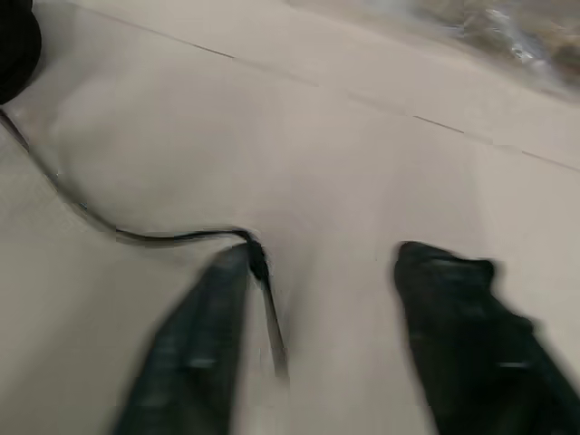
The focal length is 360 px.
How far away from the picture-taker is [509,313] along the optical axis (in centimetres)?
6.6

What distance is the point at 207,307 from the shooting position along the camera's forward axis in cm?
6.9

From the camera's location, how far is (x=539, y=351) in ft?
0.210

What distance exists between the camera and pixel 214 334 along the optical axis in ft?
0.213

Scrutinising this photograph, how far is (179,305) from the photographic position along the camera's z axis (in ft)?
0.229

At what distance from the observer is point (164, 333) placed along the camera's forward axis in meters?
0.064

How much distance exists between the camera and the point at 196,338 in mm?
62

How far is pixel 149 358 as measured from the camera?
0.197 feet
